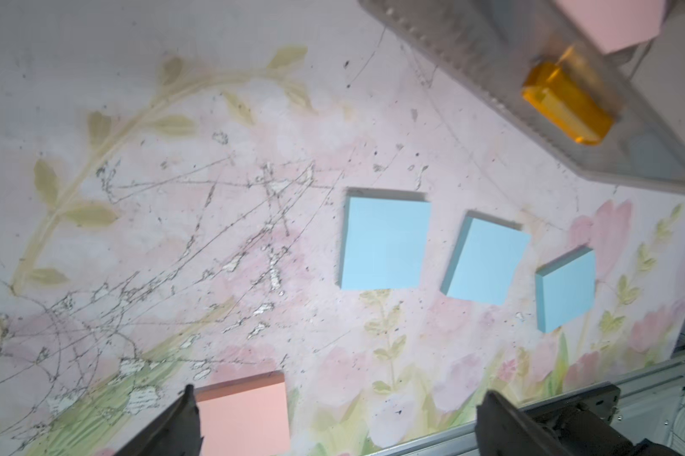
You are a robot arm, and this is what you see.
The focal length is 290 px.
How far are you from the pink sticky note at pixel x=241, y=407? Measure from the fingertips.
(A) 194 mm (B) 298 mm (C) 459 mm (D) 705 mm
(A)
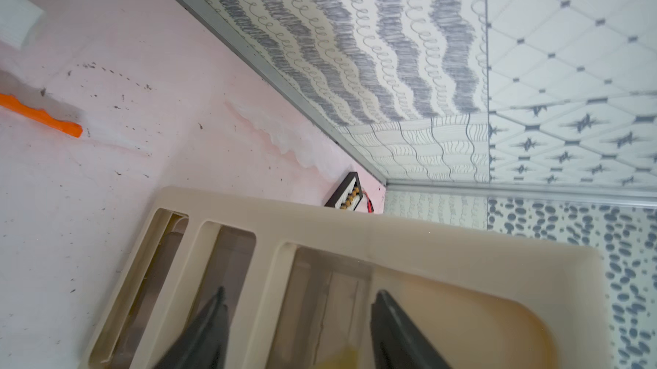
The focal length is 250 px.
How far are you from the orange lever at pixel x=8, y=101? Measure from the fingertips.
(A) 129 mm (B) 221 mm
(B)
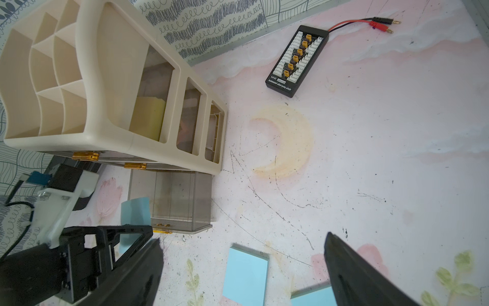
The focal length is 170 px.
How far are you from the black connector board at pixel x=309, y=39? Measure from the fingertips.
(A) 404 mm (B) 1130 mm (C) 676 mm (D) 242 mm
(A)
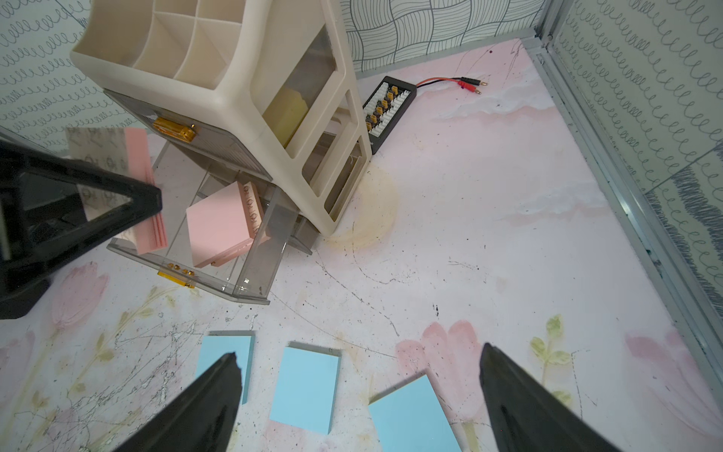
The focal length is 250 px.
How far are you from the black connector board at pixel x=392, y=96? Measure from the fingertips.
(A) 1854 mm (B) 447 mm (C) 911 mm
(B)
